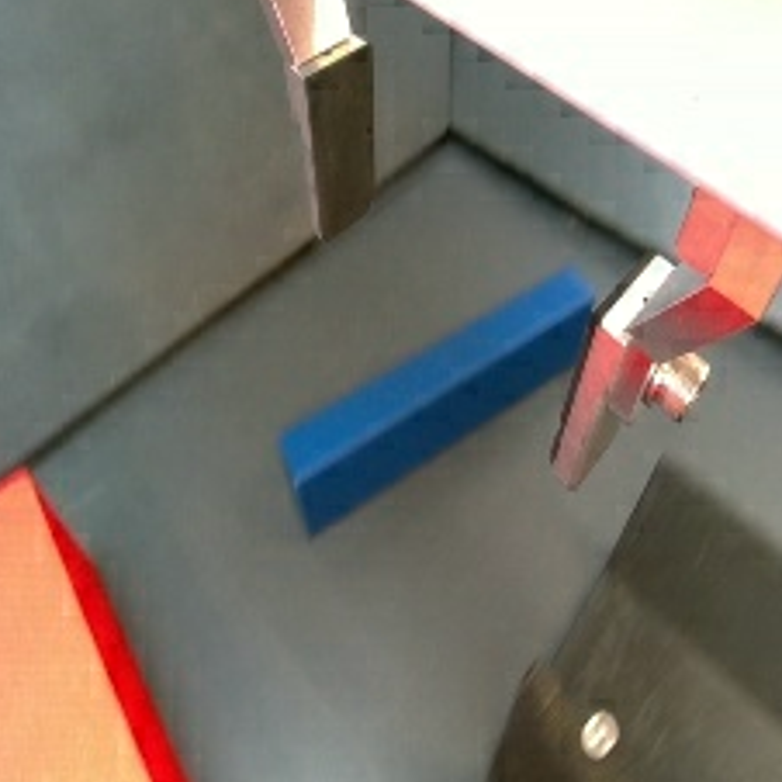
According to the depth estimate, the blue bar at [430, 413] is 22.7 centimeters from the camera.
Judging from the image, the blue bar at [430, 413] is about 15.0 centimeters long.
